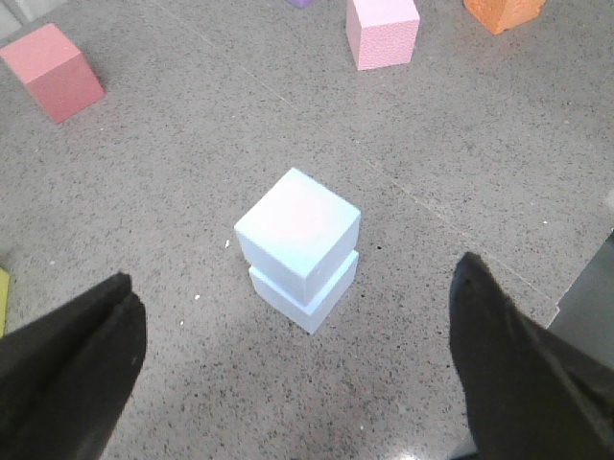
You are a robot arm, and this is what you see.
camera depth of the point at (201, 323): 38.7 cm
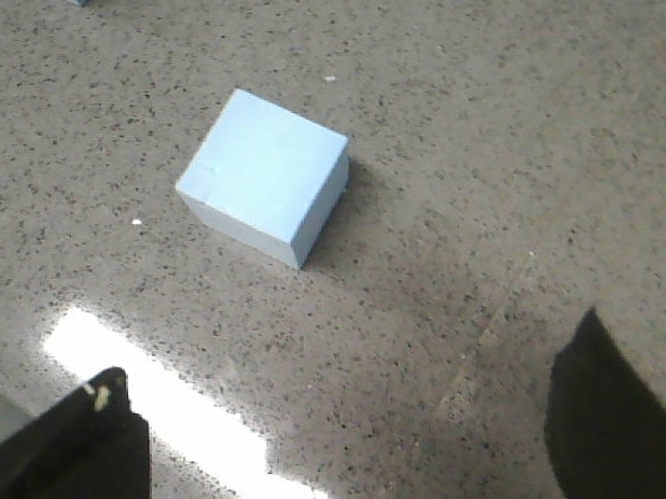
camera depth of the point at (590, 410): 9.9 cm
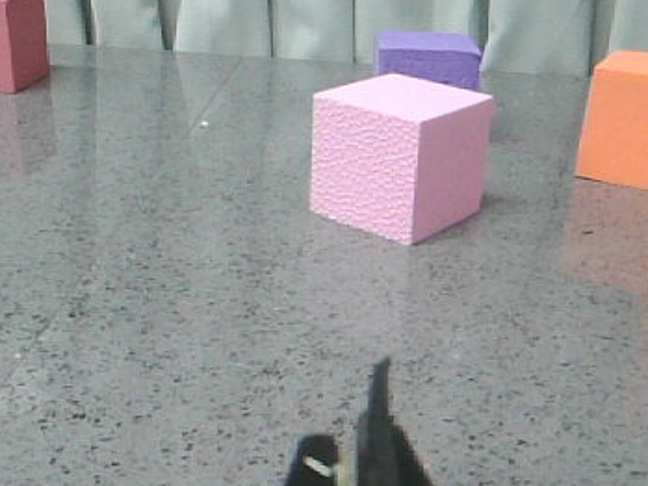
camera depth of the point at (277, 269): 38.5 cm
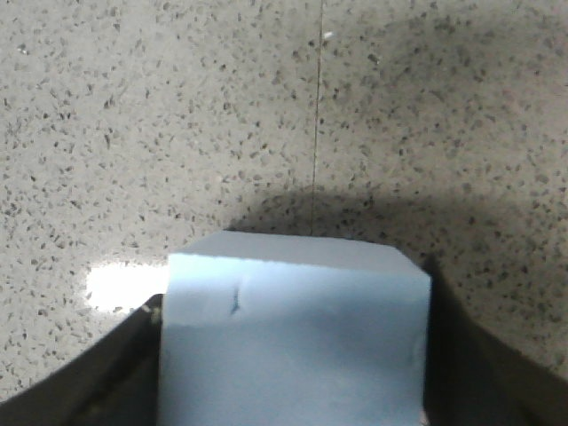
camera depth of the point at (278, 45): 15.4 cm
